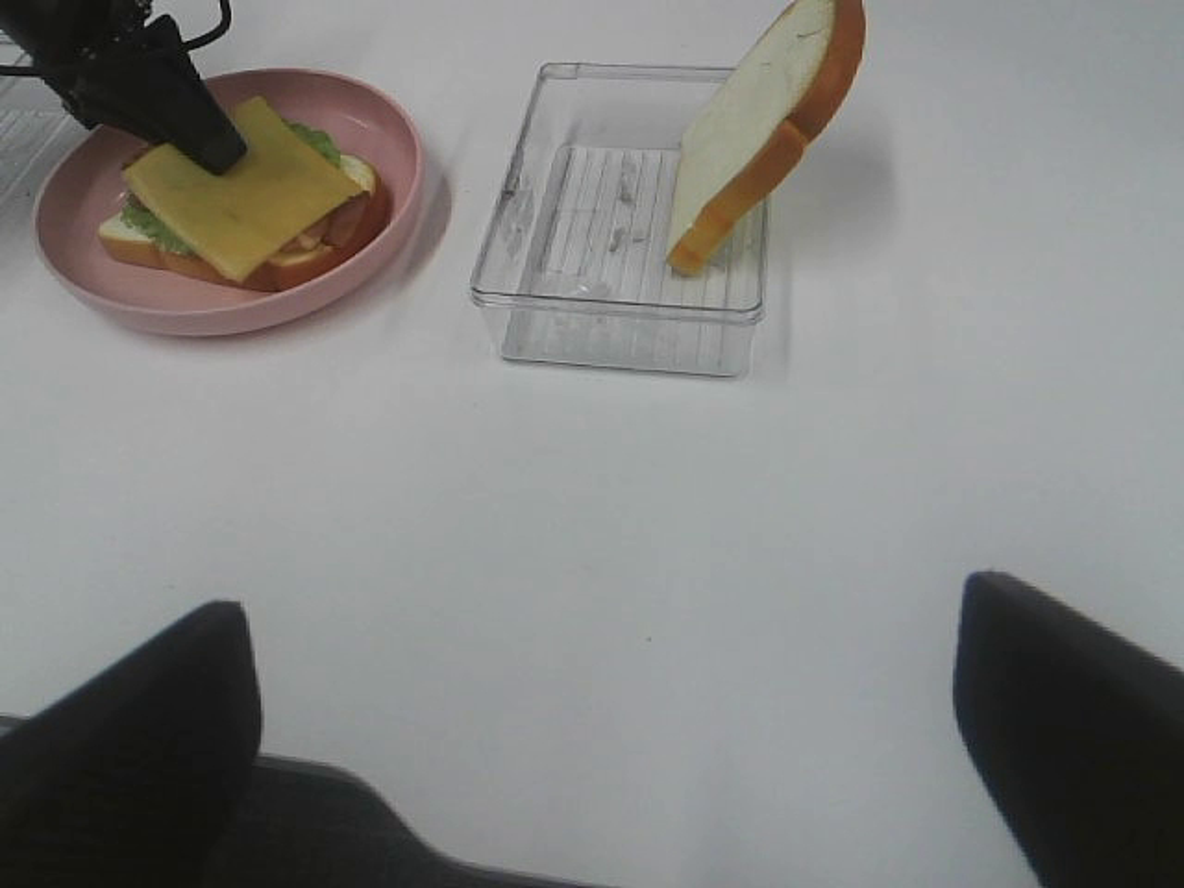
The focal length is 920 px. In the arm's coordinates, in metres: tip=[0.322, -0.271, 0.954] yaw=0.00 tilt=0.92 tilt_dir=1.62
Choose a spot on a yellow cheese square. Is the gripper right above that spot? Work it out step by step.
Yellow cheese square: pixel (235, 217)
Where the gripper would land: (615, 857)
Offset right in the picture: about -0.185 m
Offset up in the picture: about 0.289 m
Picture right, in the arm's axes = (cos(yaw), sin(yaw)) = (cos(0.00), sin(0.00)) = (1.000, 0.000)
Picture up, in the arm's axes = (-sin(yaw), cos(yaw)) = (0.000, 1.000)
Move = offset right * picture right + offset up * picture up = -0.185 * (1.000, 0.000) + 0.289 * (0.000, 1.000) = (-0.185, 0.289) m
Goal = tip + move = (0.322, -0.271) + (-0.185, 0.289) = (0.137, 0.018) m
Distance to move = sqrt((-0.185)^2 + 0.289^2) = 0.343 m
Lined up (within 0.02 m)? 0.343 >= 0.02, so no
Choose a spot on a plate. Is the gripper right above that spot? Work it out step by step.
Plate: pixel (150, 300)
Where the gripper would land: (615, 857)
Offset right in the picture: about -0.235 m
Offset up in the picture: about 0.264 m
Picture right, in the arm's axes = (cos(yaw), sin(yaw)) = (cos(0.00), sin(0.00)) = (1.000, 0.000)
Picture up, in the arm's axes = (-sin(yaw), cos(yaw)) = (0.000, 1.000)
Move = offset right * picture right + offset up * picture up = -0.235 * (1.000, 0.000) + 0.264 * (0.000, 1.000) = (-0.235, 0.264) m
Goal = tip + move = (0.322, -0.271) + (-0.235, 0.264) = (0.087, -0.007) m
Distance to move = sqrt((-0.235)^2 + 0.264^2) = 0.353 m
Lined up (within 0.02 m)? 0.353 >= 0.02, so no
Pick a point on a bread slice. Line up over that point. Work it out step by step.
Bread slice: pixel (787, 87)
Where the gripper would land: (615, 857)
Offset right in the picture: about 0.082 m
Offset up in the picture: about 0.303 m
Picture right, in the arm's axes = (cos(yaw), sin(yaw)) = (cos(0.00), sin(0.00)) = (1.000, 0.000)
Picture up, in the arm's axes = (-sin(yaw), cos(yaw)) = (0.000, 1.000)
Move = offset right * picture right + offset up * picture up = 0.082 * (1.000, 0.000) + 0.303 * (0.000, 1.000) = (0.082, 0.303) m
Goal = tip + move = (0.322, -0.271) + (0.082, 0.303) = (0.404, 0.032) m
Distance to move = sqrt(0.082^2 + 0.303^2) = 0.314 m
Already lined up (within 0.02 m)? 0.314 >= 0.02, so no
